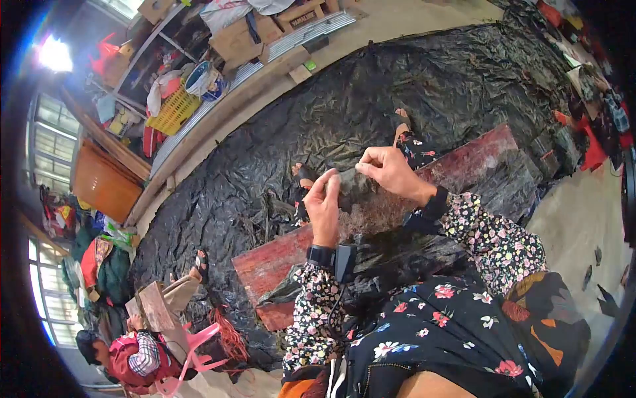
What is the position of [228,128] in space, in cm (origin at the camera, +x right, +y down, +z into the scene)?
(-68.1, -47.0, 122.4)

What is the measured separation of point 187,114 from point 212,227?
3.266 ft

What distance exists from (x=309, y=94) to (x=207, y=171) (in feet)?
2.841

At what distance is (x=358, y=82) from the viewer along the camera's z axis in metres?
1.018

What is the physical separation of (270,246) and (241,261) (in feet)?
0.350

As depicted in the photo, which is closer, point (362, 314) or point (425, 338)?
point (425, 338)

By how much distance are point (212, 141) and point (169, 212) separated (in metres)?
0.726

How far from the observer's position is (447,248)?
0.414 m

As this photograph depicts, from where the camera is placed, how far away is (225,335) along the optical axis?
91.9 centimetres

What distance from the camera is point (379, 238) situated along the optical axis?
1.482 ft

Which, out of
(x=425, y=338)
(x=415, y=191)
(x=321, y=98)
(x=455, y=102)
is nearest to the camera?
(x=425, y=338)

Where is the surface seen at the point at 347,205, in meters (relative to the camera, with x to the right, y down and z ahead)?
(0.038, 0.017, 0.385)

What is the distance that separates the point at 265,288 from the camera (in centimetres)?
49.8

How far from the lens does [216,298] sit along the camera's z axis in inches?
39.47

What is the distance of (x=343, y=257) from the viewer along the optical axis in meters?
0.340

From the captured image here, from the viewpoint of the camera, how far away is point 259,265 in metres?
0.504

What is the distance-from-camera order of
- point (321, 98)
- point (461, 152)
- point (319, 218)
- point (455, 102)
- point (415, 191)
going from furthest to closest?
point (321, 98)
point (455, 102)
point (461, 152)
point (319, 218)
point (415, 191)

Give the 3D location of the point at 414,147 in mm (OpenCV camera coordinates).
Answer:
(320, -180, 694)

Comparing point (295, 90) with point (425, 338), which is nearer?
point (425, 338)

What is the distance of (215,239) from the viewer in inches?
42.87

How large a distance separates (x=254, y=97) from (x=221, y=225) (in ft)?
2.792

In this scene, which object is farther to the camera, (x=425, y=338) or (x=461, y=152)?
(x=461, y=152)

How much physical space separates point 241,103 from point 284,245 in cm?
114.8
